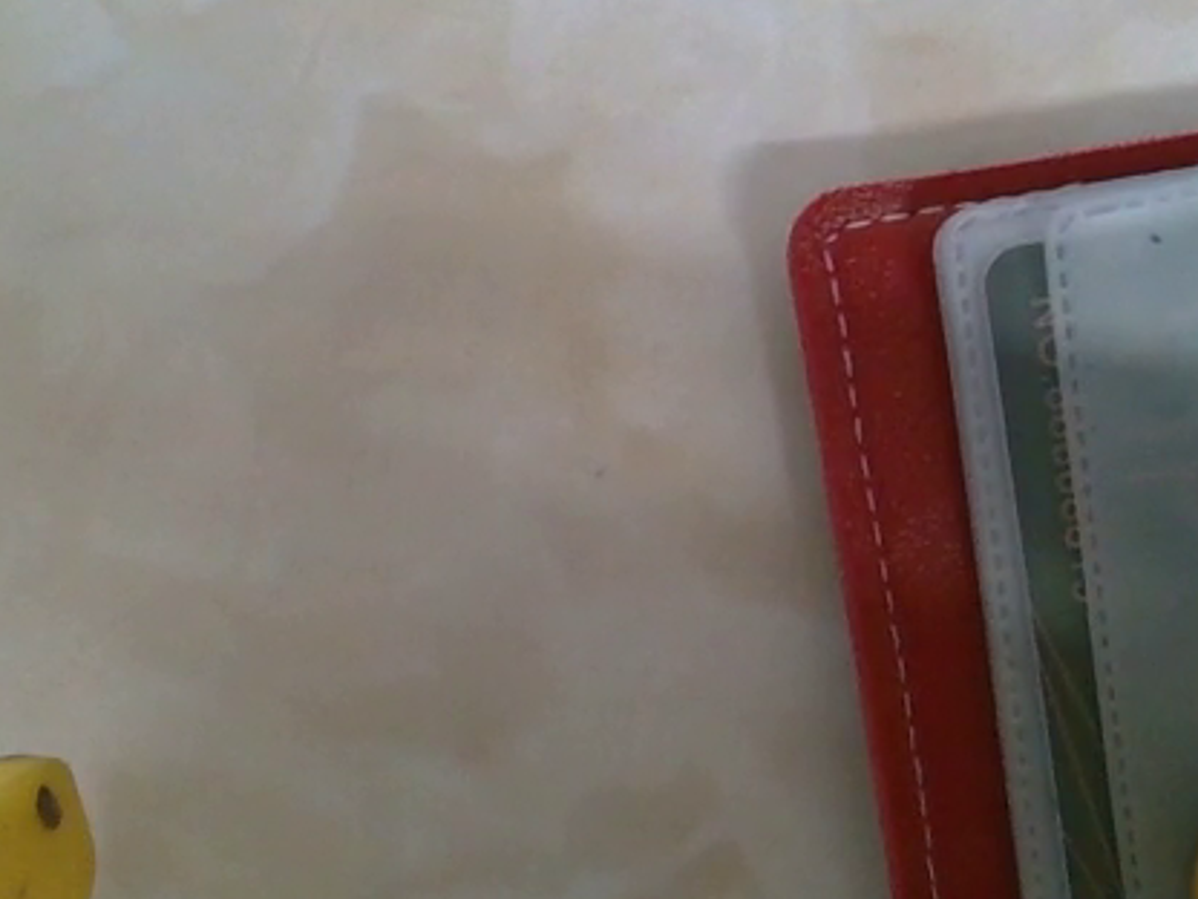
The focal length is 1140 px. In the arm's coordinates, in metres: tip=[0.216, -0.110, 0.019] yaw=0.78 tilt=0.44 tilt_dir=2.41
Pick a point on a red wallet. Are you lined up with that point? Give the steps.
Red wallet: at (879, 661)
Going straight down, the gripper lands at: (653, 778)
Error right in the picture ≈ 0.019 m
Error up in the picture ≈ 0.014 m
Picture right, in the arm's axes = (cos(yaw), sin(yaw)) = (cos(0.78), sin(0.78)) = (0.711, 0.703)
Picture up, in the arm's axes = (-sin(yaw), cos(yaw)) = (-0.703, 0.711)
Move = error right · picture right + error up · picture up = 0.019 · (0.711, 0.703) + 0.014 · (-0.703, 0.711) = (0.004, 0.023) m
New position = tip + move = (0.216, -0.110) + (0.004, 0.023) = (0.220, -0.087) m
Distance to move = √(0.004² + 0.023²) = 0.023 m
Lined up (within 0.02 m)? 0.023 ≥ 0.02, so no
